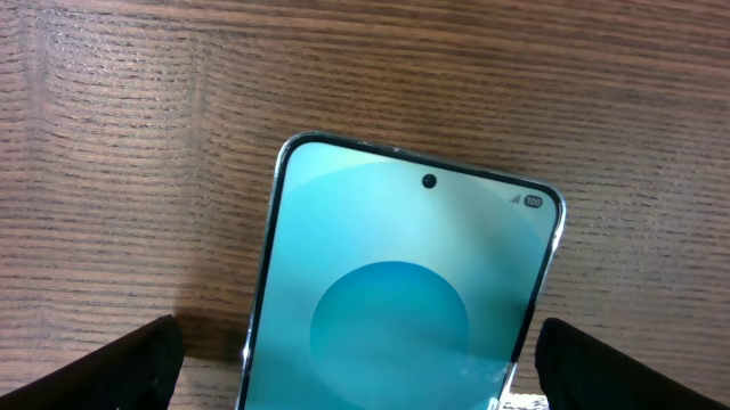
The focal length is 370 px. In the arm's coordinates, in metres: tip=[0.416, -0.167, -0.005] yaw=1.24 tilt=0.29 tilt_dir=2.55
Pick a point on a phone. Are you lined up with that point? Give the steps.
Phone: at (412, 239)
Going straight down, the gripper lands at: (361, 336)
Error right in the picture ≈ 0.012 m
Error up in the picture ≈ 0.026 m
Picture right, in the arm's axes = (cos(yaw), sin(yaw)) = (cos(1.24), sin(1.24)) = (0.325, 0.946)
Picture up, in the arm's axes = (-sin(yaw), cos(yaw)) = (-0.946, 0.325)
Move = error right * picture right + error up * picture up = 0.012 * (0.325, 0.946) + 0.026 * (-0.946, 0.325) = (-0.021, 0.020) m
Goal = tip + move = (0.416, -0.167) + (-0.021, 0.020) = (0.395, -0.147) m
Length of the move = sqrt((-0.021)^2 + 0.020^2) = 0.029 m
Lined up (within 0.02 m)? 0.029 >= 0.02, so no
